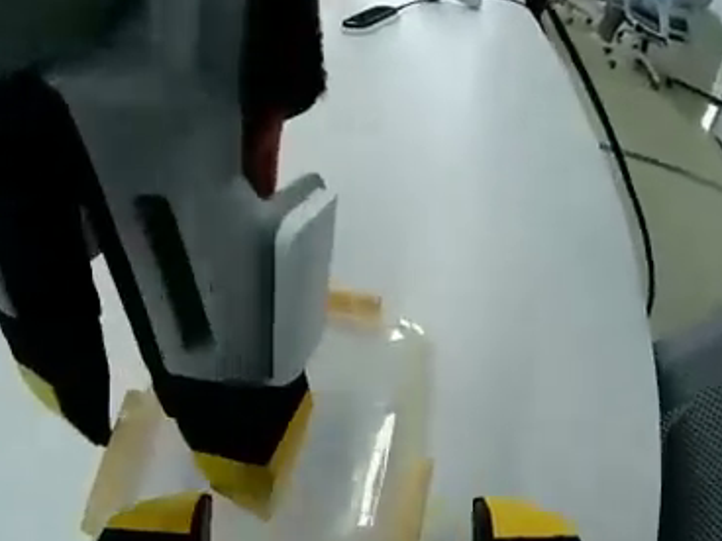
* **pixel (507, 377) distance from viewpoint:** 21.8 centimeters
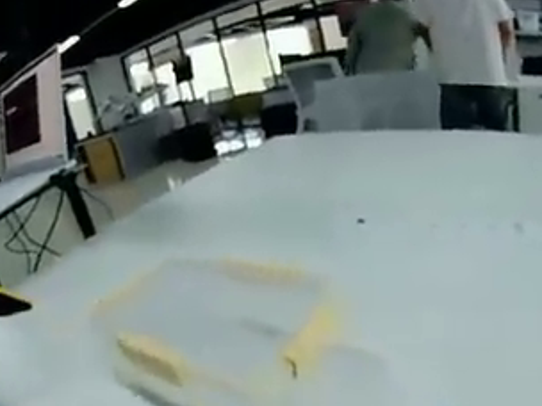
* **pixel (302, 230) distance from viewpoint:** 51.3 centimeters
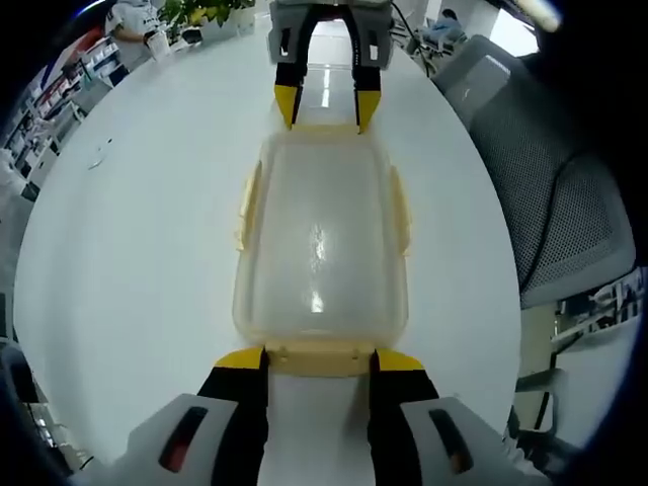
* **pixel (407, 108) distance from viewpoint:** 22.1 centimeters
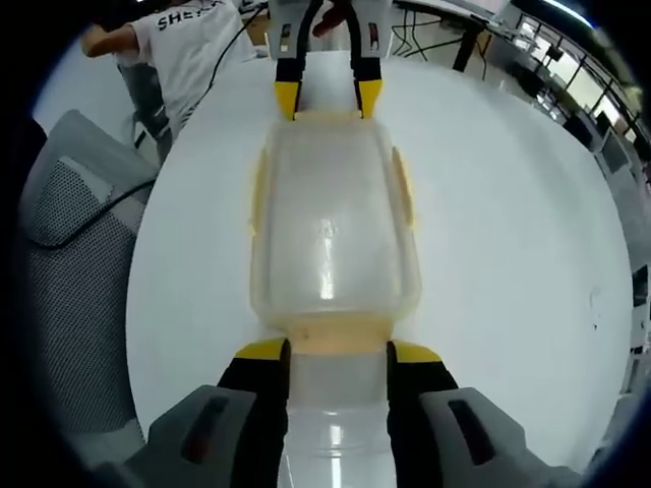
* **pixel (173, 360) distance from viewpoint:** 11.9 centimeters
